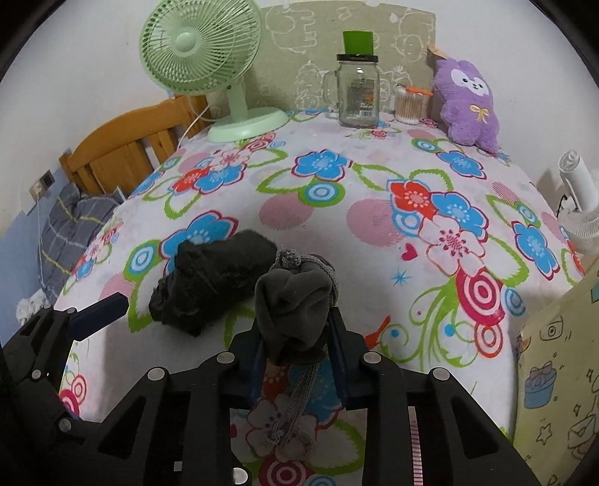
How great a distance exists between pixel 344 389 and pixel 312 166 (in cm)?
25.7

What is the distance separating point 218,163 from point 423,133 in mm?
360

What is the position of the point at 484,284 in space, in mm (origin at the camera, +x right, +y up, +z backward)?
(152, -23, -141)

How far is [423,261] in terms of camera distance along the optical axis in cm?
16.3

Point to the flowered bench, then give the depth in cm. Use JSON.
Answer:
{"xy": [374, 202], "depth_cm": 21.4}

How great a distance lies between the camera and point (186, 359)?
0.442 feet

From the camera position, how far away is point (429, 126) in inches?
14.26

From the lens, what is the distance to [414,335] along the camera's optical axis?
12.8 centimetres

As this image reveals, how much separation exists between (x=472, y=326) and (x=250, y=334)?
0.147 meters

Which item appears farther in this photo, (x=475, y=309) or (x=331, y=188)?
(x=331, y=188)

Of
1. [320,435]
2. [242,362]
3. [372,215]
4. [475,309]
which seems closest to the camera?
[242,362]

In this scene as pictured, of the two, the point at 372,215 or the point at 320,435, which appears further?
the point at 372,215

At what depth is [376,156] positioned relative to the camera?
277mm

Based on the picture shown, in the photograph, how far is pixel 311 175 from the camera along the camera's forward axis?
0.256 metres

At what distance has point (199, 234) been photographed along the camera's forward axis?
21.4cm

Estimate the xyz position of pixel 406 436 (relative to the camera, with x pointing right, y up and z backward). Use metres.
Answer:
(0.028, -0.046, -0.040)

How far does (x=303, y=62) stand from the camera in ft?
1.223

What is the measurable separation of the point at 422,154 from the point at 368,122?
117mm
